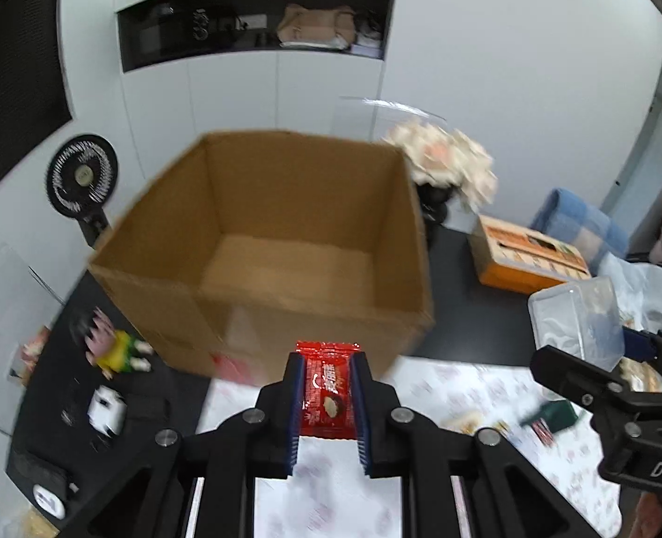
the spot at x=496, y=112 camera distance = 960 mm.
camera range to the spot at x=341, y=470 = 287 mm.
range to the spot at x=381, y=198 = 419 mm.
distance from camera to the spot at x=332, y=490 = 268 mm.
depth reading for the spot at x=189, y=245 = 390 mm.
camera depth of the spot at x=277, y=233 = 500 mm.
